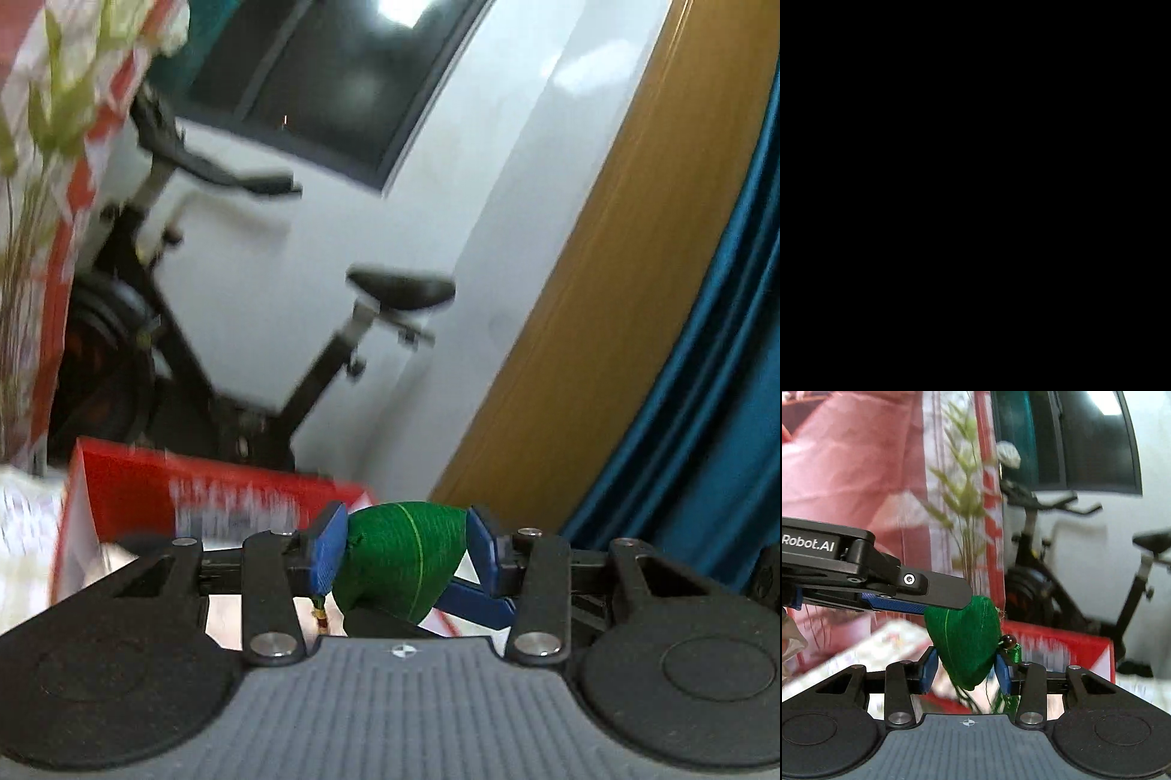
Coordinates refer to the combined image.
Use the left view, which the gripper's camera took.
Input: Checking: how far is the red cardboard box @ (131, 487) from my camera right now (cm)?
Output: around 35.5 cm
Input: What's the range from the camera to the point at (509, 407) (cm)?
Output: around 77.4 cm
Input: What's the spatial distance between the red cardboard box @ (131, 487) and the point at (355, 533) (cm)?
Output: around 31.0 cm
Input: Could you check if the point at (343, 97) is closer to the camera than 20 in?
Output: no
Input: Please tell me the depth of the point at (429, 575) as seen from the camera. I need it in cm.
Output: around 14.6 cm
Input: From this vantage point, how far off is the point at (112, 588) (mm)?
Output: around 68 mm
